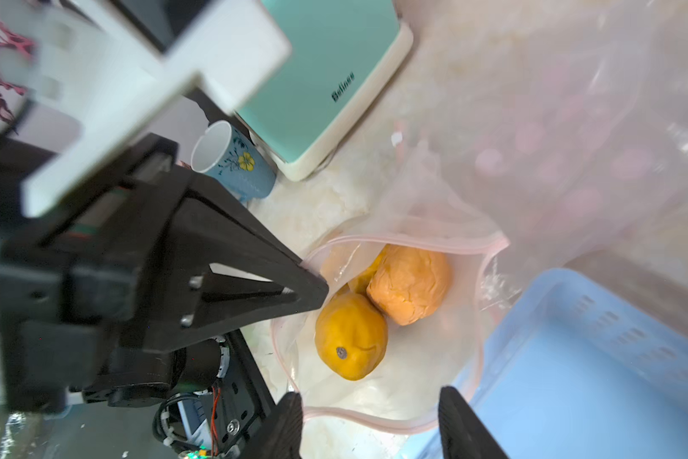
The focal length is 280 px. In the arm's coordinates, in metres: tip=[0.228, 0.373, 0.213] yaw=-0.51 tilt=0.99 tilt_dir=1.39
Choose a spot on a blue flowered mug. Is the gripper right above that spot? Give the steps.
Blue flowered mug: pixel (233, 163)
Spot straight below the gripper: (466, 397)
Gap right in the image ≈ -0.264 m
Gap up in the image ≈ 0.269 m
Image right, in the arm's axes = (cos(yaw), sin(yaw)) = (cos(-0.51), sin(-0.51)) = (0.873, -0.488)
Image up, in the arm's axes = (-sin(yaw), cos(yaw)) = (0.488, 0.873)
Move = gap right · image right + gap up · image up = -0.264 · (0.873, -0.488) + 0.269 · (0.488, 0.873) = (-0.099, 0.364) m
Target = tip + move = (0.228, 0.373) + (-0.099, 0.364) = (0.129, 0.737) m
Distance to move = √((-0.099)² + 0.364²) = 0.377 m
Lined up (within 0.02 m)? 0.377 ≥ 0.02, so no
